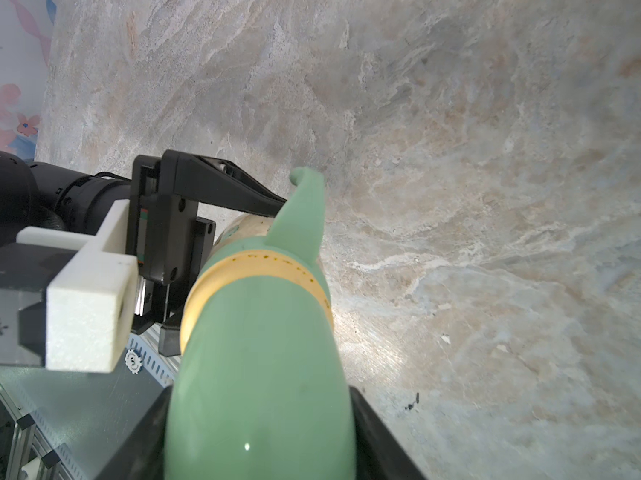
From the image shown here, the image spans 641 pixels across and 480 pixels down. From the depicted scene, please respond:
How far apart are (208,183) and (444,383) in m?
0.291

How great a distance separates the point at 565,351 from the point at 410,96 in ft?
0.797

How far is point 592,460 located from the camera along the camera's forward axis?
28.6 cm

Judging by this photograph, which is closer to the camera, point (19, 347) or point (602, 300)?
point (19, 347)

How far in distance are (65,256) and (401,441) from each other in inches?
13.94

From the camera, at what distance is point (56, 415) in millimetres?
524

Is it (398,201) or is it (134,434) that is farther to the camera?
(398,201)

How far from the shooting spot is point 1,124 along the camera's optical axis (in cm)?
45.0

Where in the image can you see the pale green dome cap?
(256, 381)

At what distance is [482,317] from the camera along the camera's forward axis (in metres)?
0.294

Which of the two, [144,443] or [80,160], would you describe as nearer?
[144,443]

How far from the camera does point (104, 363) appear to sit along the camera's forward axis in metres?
0.081

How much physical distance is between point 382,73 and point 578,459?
1.175ft

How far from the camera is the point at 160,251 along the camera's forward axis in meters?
0.145

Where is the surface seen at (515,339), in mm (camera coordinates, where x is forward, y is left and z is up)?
(290, -167, -82)

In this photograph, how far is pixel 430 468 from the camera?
1.055 ft

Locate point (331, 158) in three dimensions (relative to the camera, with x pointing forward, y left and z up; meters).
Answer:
(0.314, -0.008, 0.081)

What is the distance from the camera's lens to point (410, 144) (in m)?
0.294
